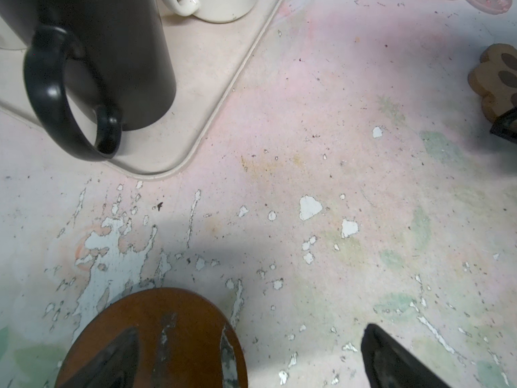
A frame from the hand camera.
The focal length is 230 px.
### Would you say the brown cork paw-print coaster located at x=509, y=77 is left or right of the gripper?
Right.

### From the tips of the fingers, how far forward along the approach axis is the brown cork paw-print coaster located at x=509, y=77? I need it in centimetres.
Approximately 21.1 centimetres.

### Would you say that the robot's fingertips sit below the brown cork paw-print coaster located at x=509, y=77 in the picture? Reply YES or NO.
YES.

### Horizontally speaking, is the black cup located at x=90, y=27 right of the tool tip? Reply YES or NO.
NO.

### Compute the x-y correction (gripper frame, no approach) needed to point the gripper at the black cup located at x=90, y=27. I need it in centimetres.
Left 7.7 centimetres, up 10.7 centimetres.

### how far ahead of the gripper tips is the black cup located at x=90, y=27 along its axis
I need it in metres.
Approximately 0.069 metres.

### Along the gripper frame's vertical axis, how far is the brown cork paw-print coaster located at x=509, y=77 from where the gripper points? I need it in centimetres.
Up 8.7 centimetres.

